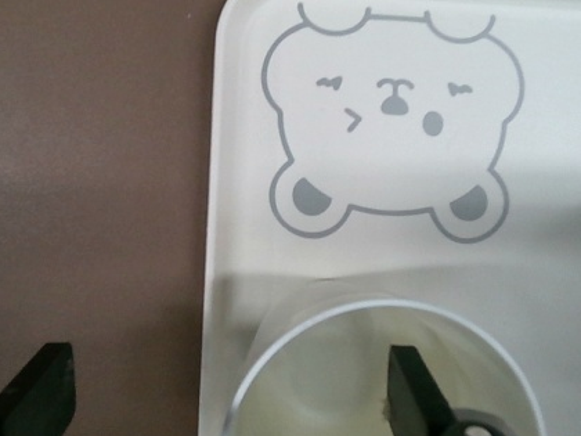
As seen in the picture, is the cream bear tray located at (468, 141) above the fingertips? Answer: Yes.
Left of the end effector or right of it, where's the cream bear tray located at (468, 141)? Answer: For the cream bear tray located at (468, 141), it's right.
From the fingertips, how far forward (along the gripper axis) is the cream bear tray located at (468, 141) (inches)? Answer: Approximately 2.1in.
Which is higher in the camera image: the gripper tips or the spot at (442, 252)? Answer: In the camera image, the spot at (442, 252) appears higher than the gripper tips.
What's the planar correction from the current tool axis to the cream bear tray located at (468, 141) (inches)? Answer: Aligning the claw with the cream bear tray located at (468, 141) in the gripper frame takes 3.6in right and 2.7in up.
